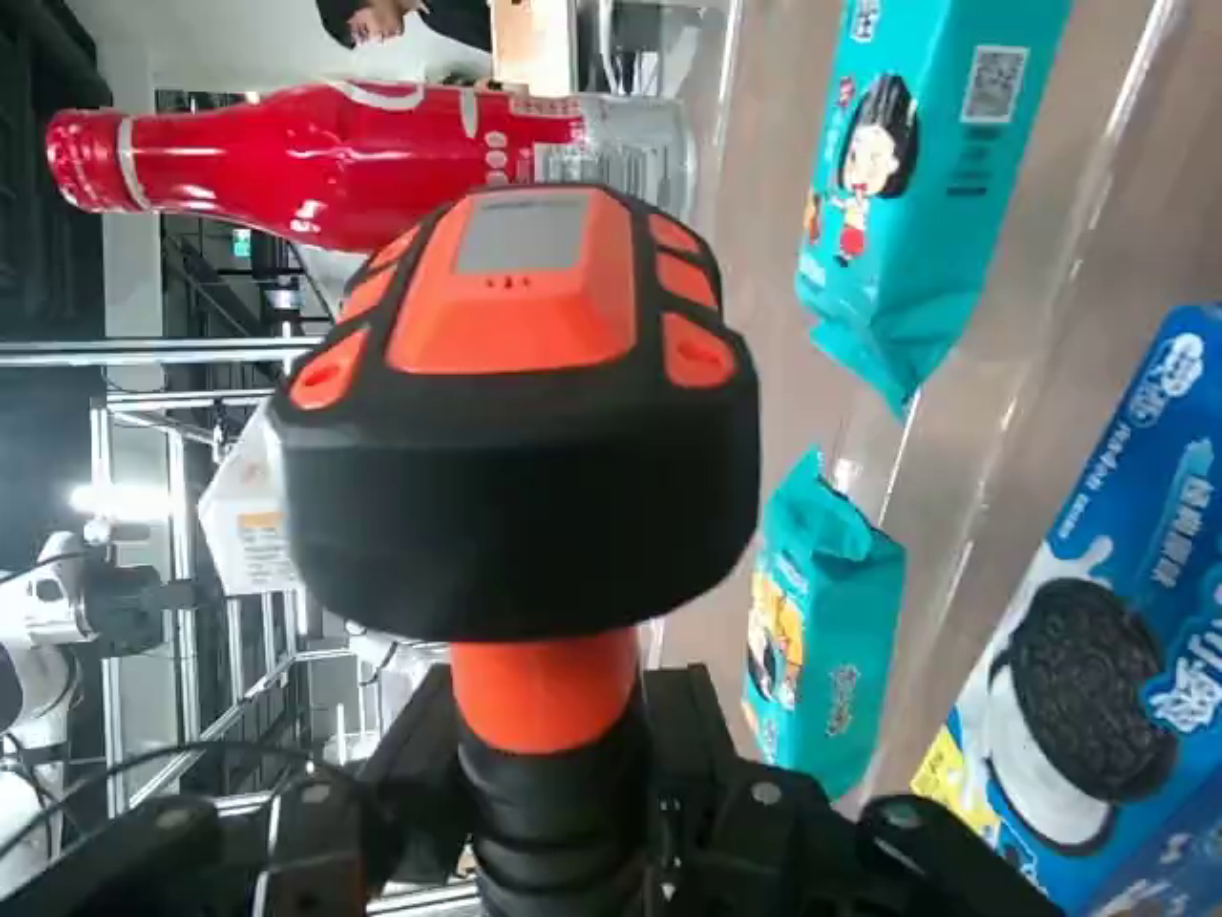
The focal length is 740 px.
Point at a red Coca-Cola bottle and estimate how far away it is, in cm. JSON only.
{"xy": [361, 155], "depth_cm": 21.4}
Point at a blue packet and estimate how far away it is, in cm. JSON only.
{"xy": [1070, 707], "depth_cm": 18.1}
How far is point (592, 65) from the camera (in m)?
0.935
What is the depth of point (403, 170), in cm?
21.6
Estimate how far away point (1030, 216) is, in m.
0.198
